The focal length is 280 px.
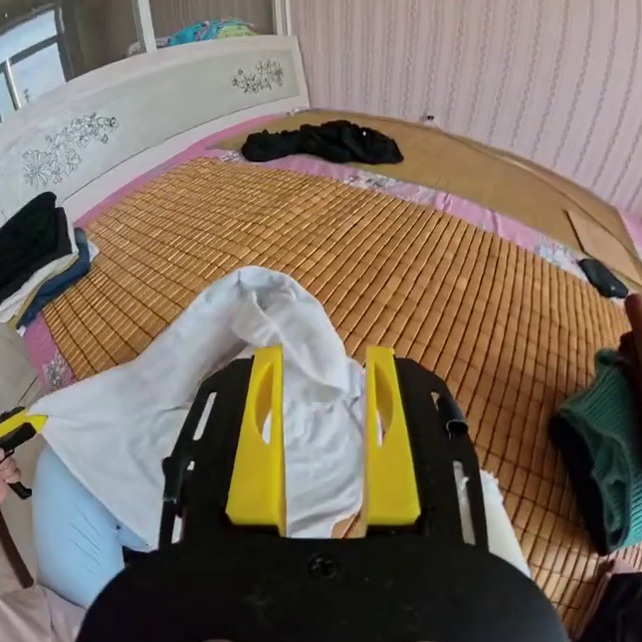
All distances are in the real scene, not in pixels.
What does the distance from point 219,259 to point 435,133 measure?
1.307m

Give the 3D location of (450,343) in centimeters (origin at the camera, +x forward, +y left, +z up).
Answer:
(40.9, -20.2, -3.3)

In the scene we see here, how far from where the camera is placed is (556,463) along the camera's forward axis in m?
0.274

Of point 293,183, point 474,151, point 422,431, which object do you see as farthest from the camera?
point 474,151

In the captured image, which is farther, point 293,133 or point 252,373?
point 293,133

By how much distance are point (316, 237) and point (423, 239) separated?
23.5 centimetres

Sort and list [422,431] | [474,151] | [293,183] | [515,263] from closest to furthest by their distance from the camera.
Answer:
[422,431], [515,263], [293,183], [474,151]

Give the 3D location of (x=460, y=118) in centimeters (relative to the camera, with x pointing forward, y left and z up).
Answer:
(117.3, -72.7, 109.1)

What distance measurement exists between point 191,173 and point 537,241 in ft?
3.715

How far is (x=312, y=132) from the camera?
93.8 cm

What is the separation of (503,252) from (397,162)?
1.749 ft

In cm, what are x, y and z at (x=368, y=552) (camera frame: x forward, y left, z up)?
(4.2, -0.9, -4.4)

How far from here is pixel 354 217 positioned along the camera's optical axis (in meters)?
0.637

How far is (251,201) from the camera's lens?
2.326 feet

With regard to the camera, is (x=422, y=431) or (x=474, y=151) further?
(x=474, y=151)

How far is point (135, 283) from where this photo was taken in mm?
524

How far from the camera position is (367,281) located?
1.630ft

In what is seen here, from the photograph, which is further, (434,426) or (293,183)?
(293,183)

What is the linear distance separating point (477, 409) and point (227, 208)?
2.353 feet

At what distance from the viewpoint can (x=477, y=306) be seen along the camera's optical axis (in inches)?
17.98

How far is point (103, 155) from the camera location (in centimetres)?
77.5

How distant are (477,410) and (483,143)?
1.473m

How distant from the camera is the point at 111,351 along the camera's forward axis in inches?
16.44
